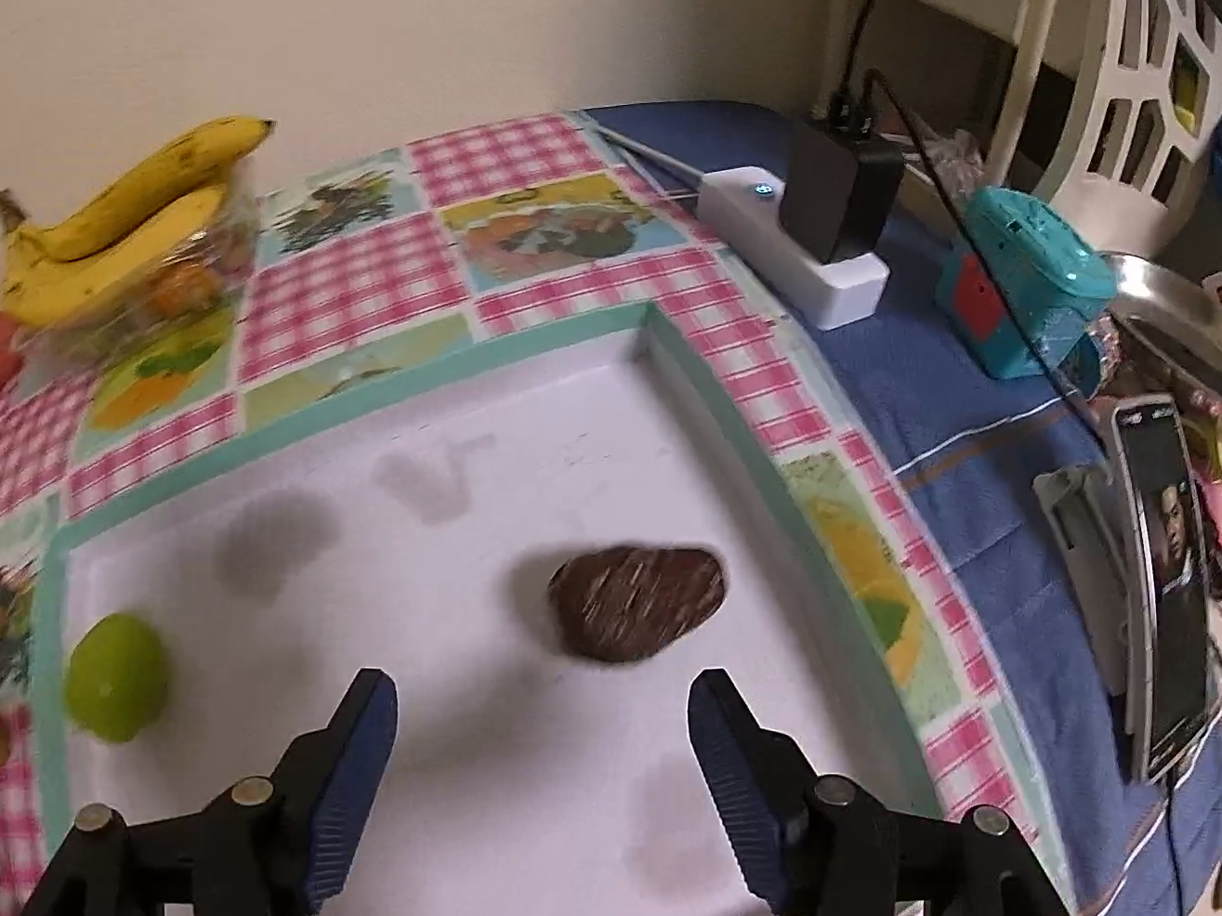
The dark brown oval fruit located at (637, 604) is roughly 3.4 cm across.
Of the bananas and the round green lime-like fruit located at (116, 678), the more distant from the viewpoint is the bananas.
